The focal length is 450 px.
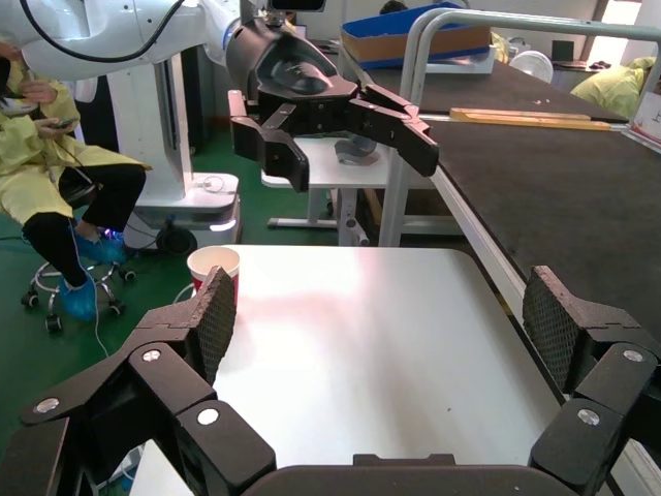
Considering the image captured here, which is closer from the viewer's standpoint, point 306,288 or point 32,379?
point 306,288

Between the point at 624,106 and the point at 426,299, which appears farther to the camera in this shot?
the point at 624,106

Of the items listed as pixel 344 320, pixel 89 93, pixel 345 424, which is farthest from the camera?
pixel 89 93

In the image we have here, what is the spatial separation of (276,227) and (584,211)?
2077mm

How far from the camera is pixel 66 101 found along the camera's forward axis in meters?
1.63

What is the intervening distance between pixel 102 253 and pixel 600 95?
3039 mm

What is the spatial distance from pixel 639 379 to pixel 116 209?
2.07m

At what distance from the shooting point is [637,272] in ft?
1.79

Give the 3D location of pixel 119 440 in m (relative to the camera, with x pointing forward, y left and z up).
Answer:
(0.097, 0.045, -0.041)

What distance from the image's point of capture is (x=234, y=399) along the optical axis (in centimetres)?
63.6

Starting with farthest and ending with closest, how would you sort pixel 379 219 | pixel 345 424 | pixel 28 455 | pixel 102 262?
1. pixel 102 262
2. pixel 379 219
3. pixel 345 424
4. pixel 28 455

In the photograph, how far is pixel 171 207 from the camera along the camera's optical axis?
2.22m

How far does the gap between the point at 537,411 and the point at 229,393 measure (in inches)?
17.28

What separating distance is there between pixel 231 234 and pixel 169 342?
2278 mm

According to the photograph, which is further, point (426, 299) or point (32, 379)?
point (32, 379)

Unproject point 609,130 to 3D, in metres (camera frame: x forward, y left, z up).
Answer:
(1.100, -0.701, 0.294)

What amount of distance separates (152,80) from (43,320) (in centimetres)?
110.3

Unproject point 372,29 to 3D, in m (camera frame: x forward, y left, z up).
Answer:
(1.708, -0.159, 0.829)

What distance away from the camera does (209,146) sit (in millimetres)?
3802

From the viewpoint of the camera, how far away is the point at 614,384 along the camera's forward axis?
0.09 m

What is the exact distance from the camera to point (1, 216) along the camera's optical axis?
8.523 feet

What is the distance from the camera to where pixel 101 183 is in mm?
1819

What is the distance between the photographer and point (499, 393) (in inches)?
25.65
